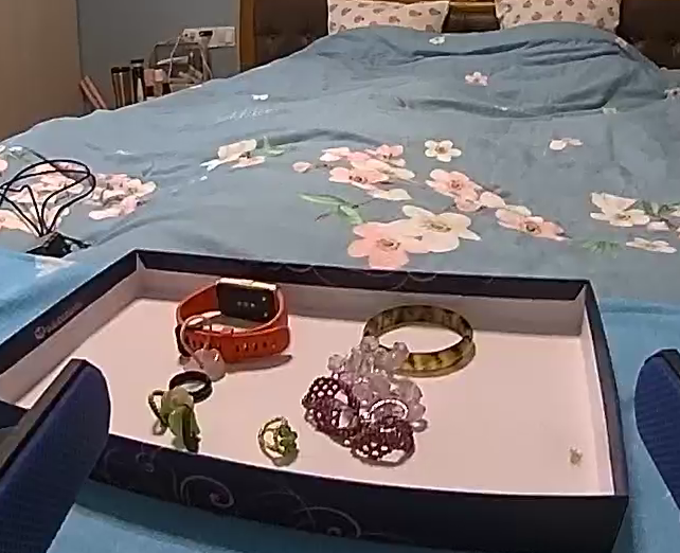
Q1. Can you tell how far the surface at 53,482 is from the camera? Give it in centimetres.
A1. 9.2

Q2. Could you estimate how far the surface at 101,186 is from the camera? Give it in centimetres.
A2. 103.7

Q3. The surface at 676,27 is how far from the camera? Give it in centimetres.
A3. 187.9

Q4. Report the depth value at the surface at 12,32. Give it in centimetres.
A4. 240.1

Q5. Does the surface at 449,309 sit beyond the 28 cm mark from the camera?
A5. yes

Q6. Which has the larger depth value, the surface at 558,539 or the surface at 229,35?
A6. surface at 229,35

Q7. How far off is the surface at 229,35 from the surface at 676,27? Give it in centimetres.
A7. 175.6

